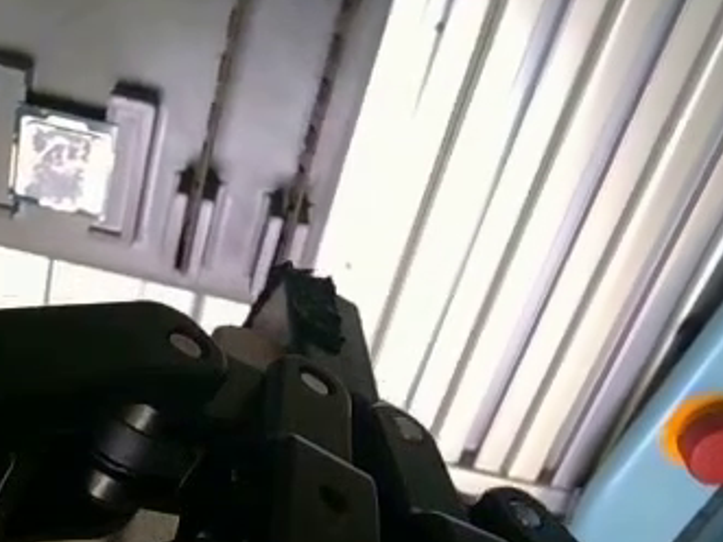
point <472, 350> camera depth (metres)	0.384
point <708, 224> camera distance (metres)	0.366
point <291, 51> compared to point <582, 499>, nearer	point <291, 51>
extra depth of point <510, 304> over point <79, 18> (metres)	0.068
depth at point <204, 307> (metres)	0.364
